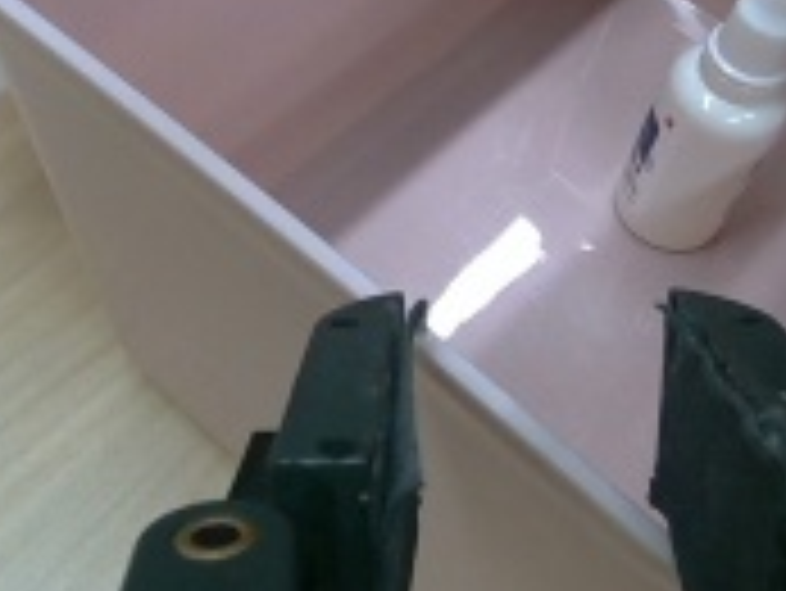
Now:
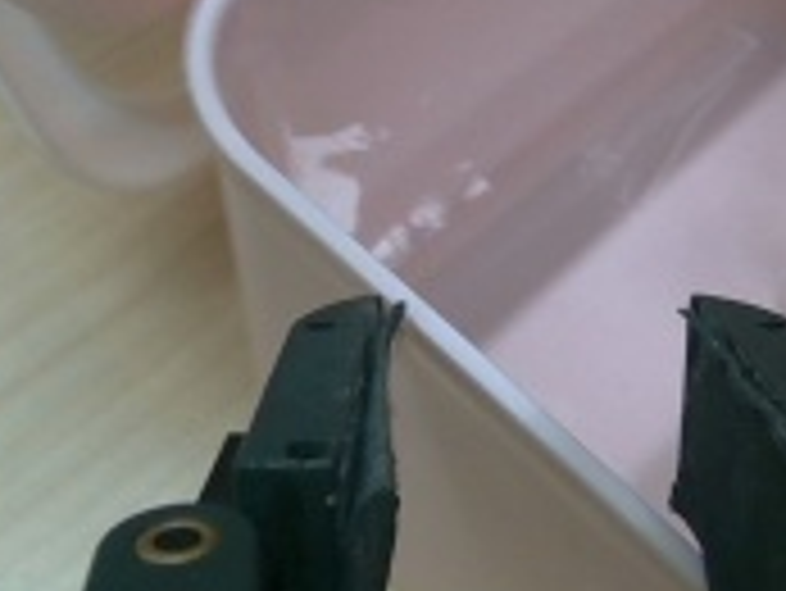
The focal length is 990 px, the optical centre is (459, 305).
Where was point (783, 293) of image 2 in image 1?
[615, 188]
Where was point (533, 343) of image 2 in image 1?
[384, 238]
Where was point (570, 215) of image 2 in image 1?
[412, 129]
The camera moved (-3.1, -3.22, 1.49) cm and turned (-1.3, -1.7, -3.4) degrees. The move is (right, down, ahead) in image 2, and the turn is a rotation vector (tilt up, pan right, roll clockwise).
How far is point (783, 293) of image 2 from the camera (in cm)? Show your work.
Match in image 1: (615, 188)
Lens distortion: small
With the camera's turn undone = (615, 188) rotated by (1.3, 1.7, 3.4) degrees = (653, 175)
Parallax in x = 653 - 783 = -130 px
Pixels from centre = 653 - 459 = 194 px
Depth = (focal length * move right - pixels from centre * move ahead) / parallax = (990 * (-3.1) - 194 * 1.49) / (-130) = (-3069 - 289.06) / (-130) = -3358.06 / (-130) = 25.8 cm
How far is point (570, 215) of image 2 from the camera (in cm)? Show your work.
Match in image 1: (412, 129)
Lens distortion: small
With the camera's turn undone = (412, 129) rotated by (1.3, 1.7, 3.4) degrees = (452, 104)
Parallax in x = 452 - 570 = -118 px
Pixels from centre = 452 - 459 = -7 px
Depth = (focal length * move right - pixels from centre * move ahead) / parallax = (990 * (-3.1) - (-7) * 1.49) / (-118) = (-3069 - (-10.43)) / (-118) = -3058.57 / (-118) = 25.9 cm
